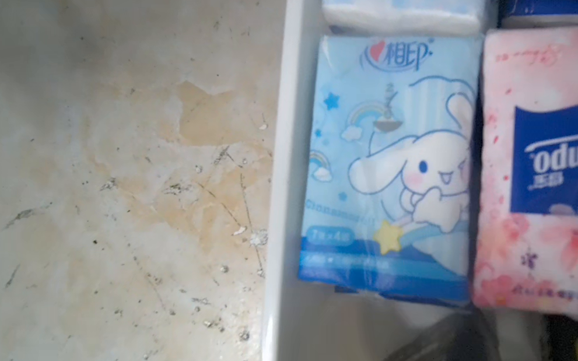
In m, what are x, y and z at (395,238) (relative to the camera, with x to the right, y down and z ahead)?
(0.030, 0.015, 0.106)

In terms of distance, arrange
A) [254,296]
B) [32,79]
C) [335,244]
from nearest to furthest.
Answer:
1. [335,244]
2. [254,296]
3. [32,79]

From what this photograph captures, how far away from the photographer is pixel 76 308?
22.1 cm

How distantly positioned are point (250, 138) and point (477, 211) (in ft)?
0.396

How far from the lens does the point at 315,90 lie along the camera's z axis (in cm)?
11.9

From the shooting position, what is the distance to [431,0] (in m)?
0.111

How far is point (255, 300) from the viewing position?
0.610 feet

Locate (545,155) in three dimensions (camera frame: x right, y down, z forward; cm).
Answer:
(6.6, -0.6, 9.2)

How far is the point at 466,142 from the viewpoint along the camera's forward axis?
101mm

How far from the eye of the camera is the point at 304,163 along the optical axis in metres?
0.119

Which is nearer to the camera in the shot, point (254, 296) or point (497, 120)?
point (497, 120)

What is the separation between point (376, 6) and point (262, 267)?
117 mm

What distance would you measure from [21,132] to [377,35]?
20.9 centimetres

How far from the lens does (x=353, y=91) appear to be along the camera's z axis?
0.115 metres

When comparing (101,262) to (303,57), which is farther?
(101,262)

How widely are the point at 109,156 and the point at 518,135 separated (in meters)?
0.197

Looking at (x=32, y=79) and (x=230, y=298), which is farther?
(x=32, y=79)

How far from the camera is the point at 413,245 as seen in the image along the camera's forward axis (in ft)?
0.340

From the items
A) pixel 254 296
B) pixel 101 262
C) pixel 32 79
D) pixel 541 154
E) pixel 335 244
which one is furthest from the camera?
pixel 32 79

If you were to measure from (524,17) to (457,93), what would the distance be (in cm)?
4.6

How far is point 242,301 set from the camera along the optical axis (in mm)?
188

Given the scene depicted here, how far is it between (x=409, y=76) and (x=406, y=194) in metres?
0.031

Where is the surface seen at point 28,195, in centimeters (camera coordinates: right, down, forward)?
(-13.4, 0.9, 24.0)
